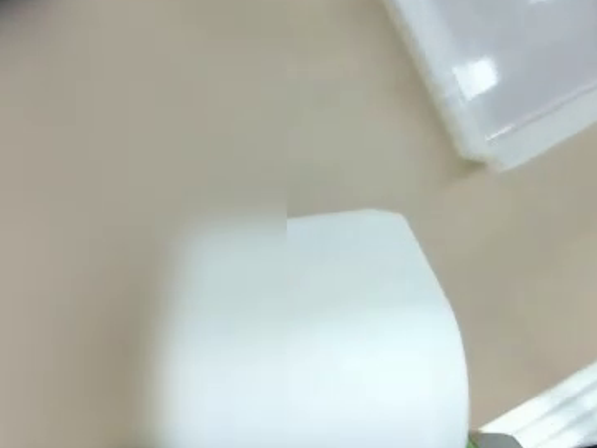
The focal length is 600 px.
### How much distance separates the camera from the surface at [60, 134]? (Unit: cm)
Approximately 40.2 cm.

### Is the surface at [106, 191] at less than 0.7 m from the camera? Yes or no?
Yes

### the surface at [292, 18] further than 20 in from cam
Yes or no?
No

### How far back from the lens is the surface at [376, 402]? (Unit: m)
It's about 0.087 m away.

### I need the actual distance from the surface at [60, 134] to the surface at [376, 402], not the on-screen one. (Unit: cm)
roughly 37.5 cm

